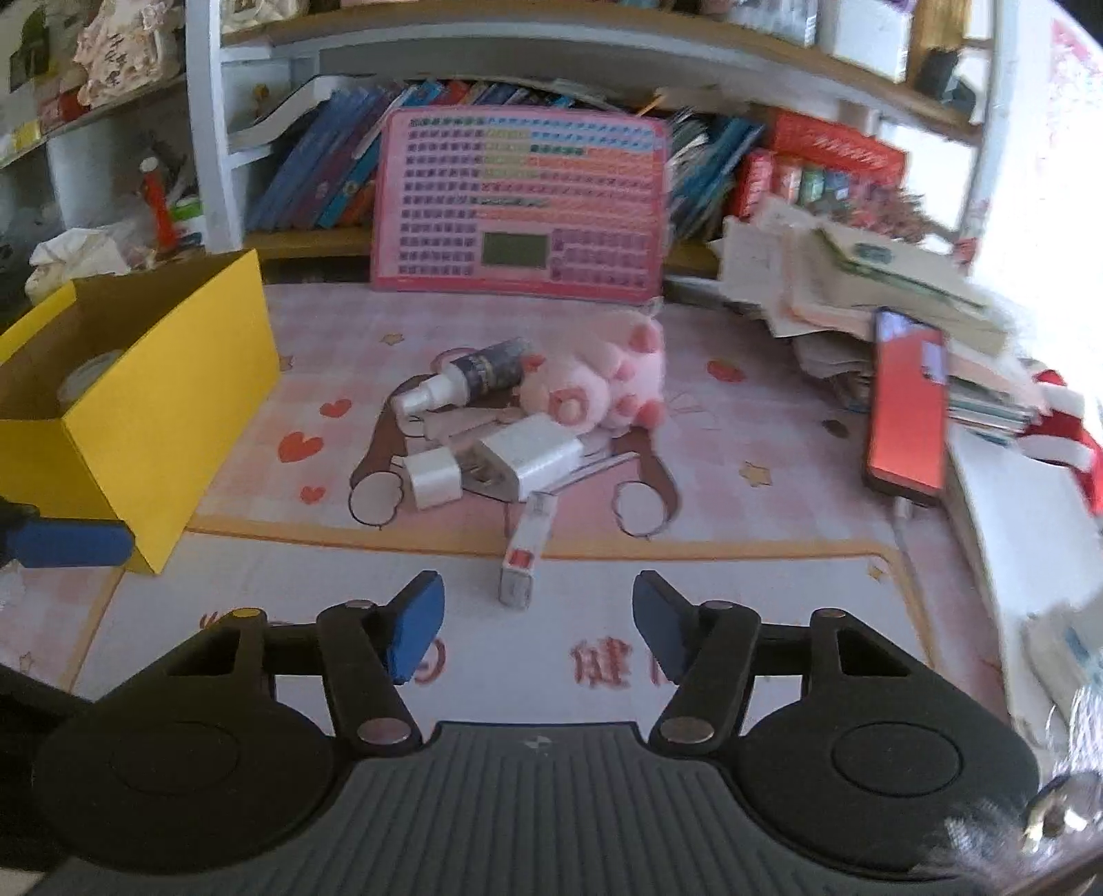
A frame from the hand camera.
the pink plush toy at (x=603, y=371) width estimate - 0.10 m
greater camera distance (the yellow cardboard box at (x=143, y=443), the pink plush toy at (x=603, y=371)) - the pink plush toy
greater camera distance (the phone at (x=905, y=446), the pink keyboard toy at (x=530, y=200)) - the pink keyboard toy
